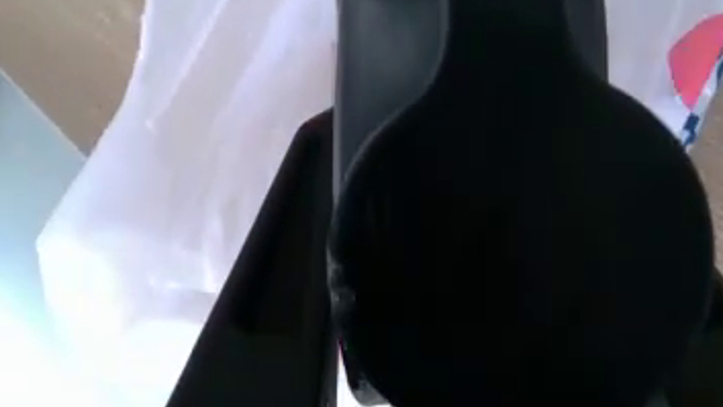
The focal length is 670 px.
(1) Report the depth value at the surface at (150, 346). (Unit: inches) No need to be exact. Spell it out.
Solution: Eight inches.
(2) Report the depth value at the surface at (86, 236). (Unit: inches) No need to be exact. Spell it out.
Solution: Nine inches.
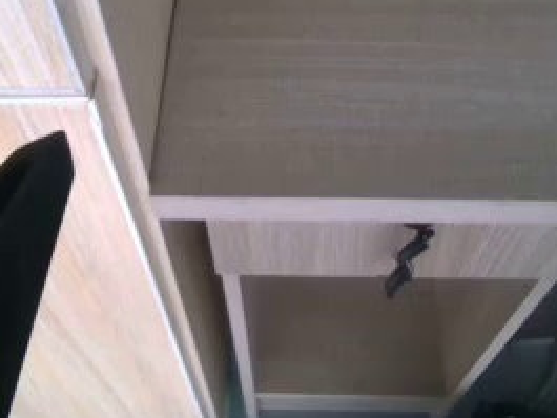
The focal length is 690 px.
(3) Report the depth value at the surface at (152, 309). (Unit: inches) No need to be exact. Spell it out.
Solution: Twenty-two inches.
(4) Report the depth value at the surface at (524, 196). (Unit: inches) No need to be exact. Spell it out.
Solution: Seventeen inches.
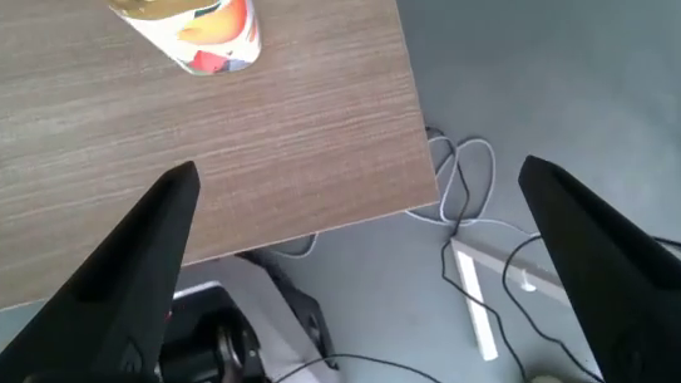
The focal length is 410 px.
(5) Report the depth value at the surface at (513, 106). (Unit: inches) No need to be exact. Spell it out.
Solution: Forty-three inches.
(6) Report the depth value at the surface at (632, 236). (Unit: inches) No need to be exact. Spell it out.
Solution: Three inches.
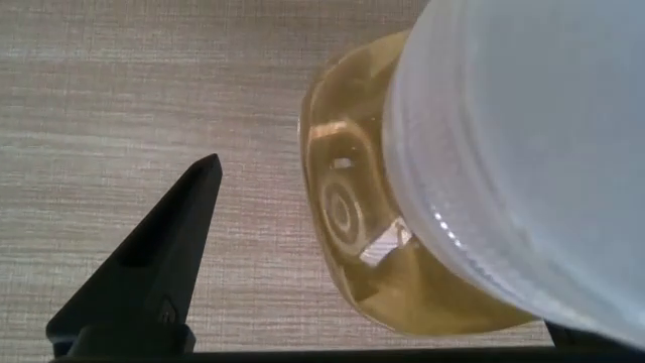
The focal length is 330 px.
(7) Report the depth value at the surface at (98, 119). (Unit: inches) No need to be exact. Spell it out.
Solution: Eight inches.
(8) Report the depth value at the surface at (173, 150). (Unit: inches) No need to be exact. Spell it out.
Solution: Eight inches.
